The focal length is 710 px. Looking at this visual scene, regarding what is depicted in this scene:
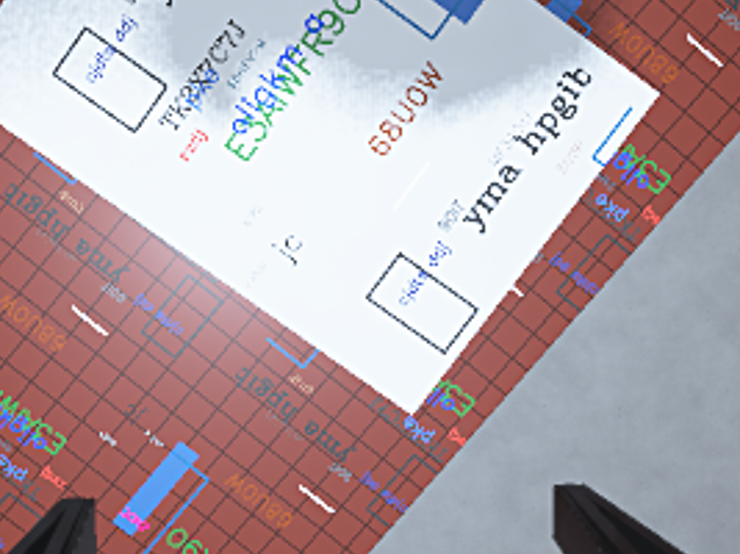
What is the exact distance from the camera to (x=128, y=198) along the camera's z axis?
352mm

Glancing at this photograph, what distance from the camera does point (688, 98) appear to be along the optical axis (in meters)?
0.378

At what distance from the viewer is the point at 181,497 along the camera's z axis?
400mm

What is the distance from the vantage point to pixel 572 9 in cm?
35.7

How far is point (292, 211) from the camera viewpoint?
365 millimetres

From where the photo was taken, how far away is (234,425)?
39.3 centimetres

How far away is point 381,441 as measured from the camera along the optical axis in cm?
40.6

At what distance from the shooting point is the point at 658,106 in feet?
1.235

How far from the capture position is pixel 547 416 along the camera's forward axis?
1.388 metres
